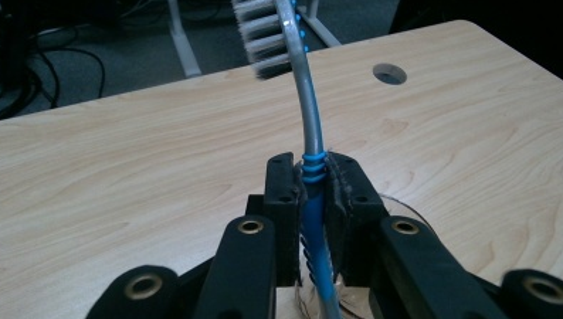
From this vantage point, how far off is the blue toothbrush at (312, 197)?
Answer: The camera is 3.9 inches from the blue toothbrush at (312, 197).
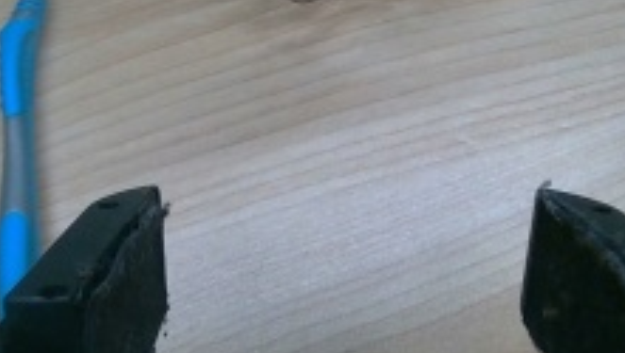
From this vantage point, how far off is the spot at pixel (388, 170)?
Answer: The camera is 6.6 inches from the spot at pixel (388, 170).
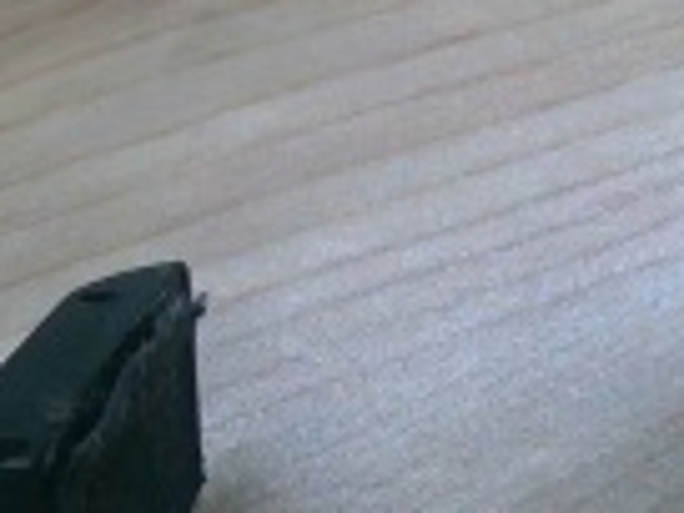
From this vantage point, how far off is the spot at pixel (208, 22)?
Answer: The camera is 5.7 inches from the spot at pixel (208, 22).
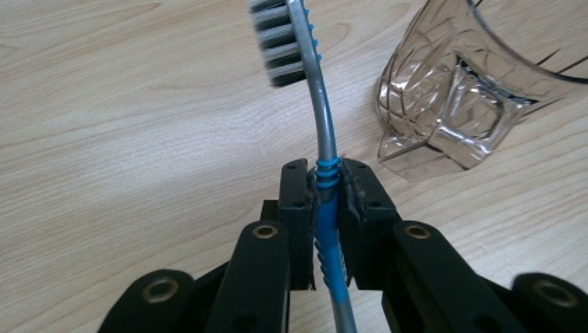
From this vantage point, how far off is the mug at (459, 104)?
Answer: The camera is 4.3 inches from the mug at (459, 104).
